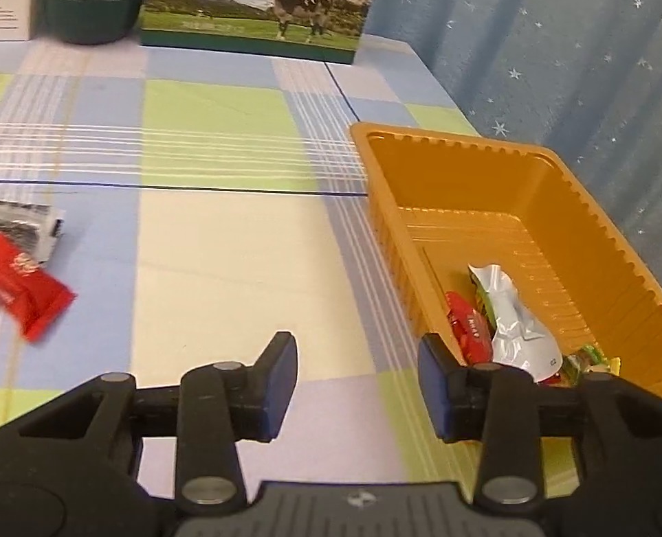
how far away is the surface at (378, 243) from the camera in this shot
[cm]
39.9

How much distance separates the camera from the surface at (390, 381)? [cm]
31.2

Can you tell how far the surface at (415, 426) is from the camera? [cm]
29.2

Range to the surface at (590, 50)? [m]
0.763

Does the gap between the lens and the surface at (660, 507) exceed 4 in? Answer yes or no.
no

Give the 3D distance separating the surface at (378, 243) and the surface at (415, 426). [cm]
15.7

